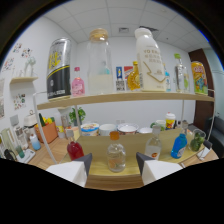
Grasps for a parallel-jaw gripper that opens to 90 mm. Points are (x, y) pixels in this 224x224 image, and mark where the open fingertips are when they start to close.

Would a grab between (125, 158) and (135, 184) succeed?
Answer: No

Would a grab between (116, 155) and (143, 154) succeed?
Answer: No

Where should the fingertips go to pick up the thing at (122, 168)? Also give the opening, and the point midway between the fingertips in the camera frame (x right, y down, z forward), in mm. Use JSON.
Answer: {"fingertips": [[102, 155], [130, 156]], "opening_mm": 59, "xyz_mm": [9, 91, 165]}

